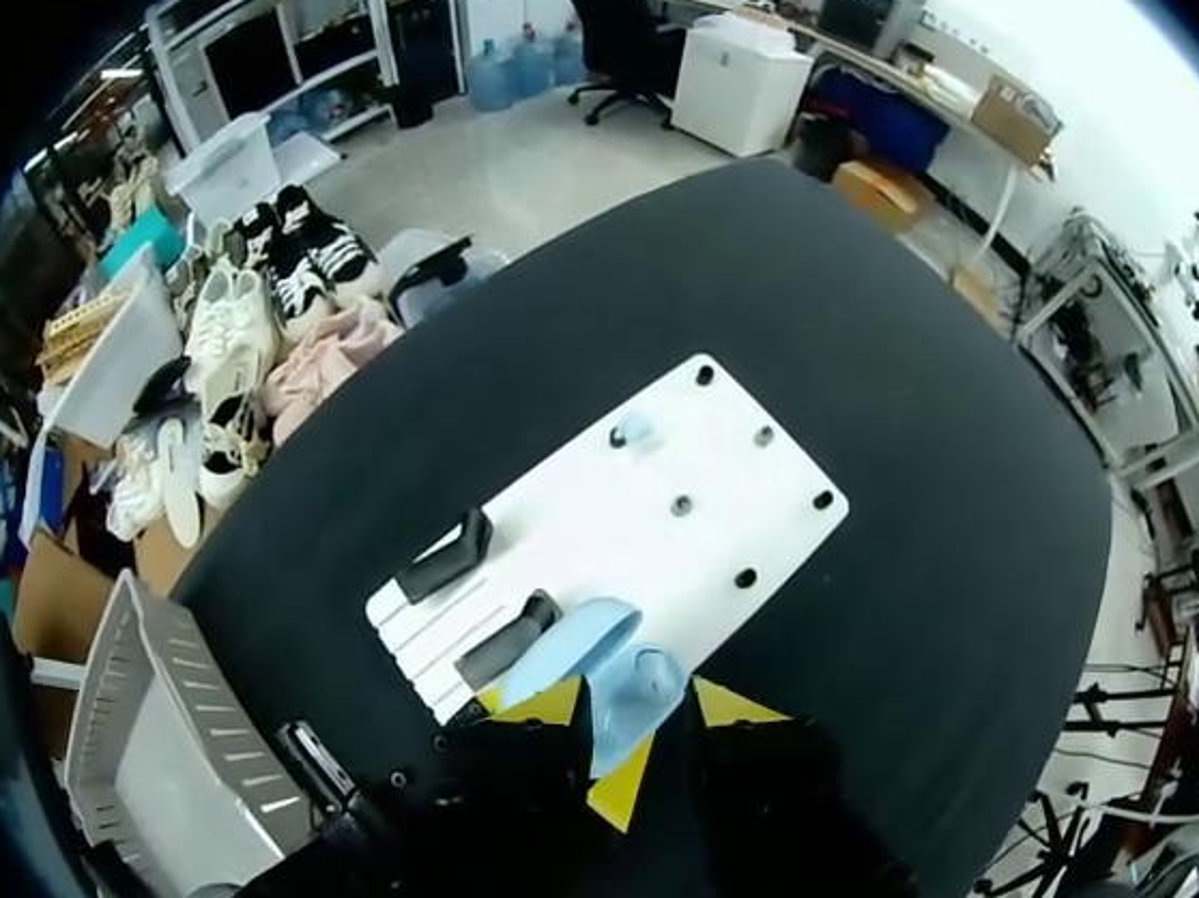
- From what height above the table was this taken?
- 28.0 centimeters
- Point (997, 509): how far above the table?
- 0.0 centimeters
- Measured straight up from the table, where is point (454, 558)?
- 3.0 centimeters
